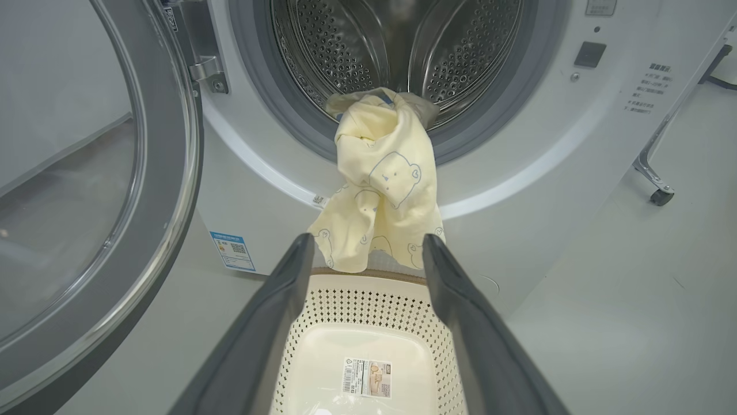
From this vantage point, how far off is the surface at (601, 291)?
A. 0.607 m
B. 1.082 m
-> A. 0.607 m
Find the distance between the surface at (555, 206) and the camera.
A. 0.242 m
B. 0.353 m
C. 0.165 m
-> B. 0.353 m
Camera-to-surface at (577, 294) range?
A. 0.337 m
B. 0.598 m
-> B. 0.598 m
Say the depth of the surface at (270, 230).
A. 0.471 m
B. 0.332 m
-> A. 0.471 m
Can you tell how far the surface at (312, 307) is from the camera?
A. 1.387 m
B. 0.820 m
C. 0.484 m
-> C. 0.484 m
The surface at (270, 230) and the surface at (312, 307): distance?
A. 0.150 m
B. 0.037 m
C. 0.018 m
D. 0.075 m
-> A. 0.150 m
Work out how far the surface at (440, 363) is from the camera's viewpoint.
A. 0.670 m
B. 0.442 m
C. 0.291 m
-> B. 0.442 m
